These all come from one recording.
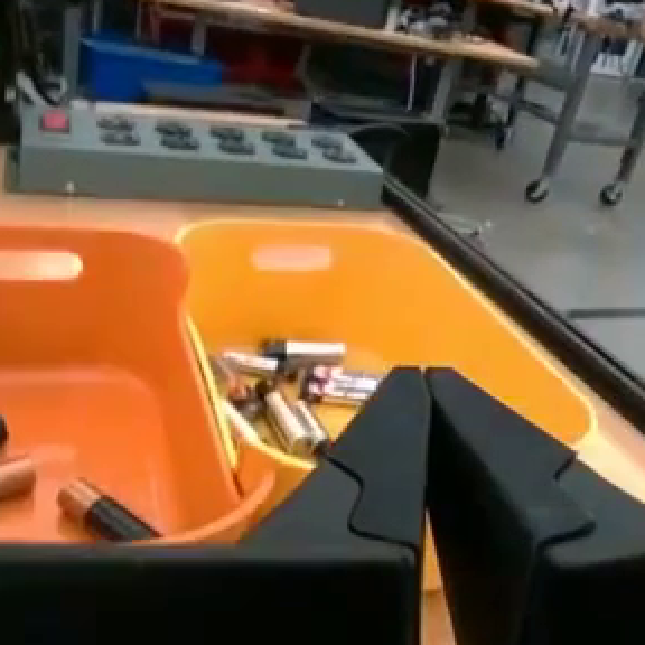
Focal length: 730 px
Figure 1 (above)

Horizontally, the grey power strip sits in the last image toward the left.
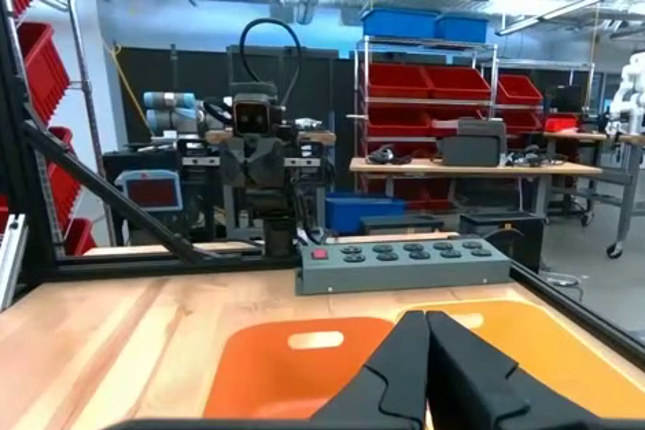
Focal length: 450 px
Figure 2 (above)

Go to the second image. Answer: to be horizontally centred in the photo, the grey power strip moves left.
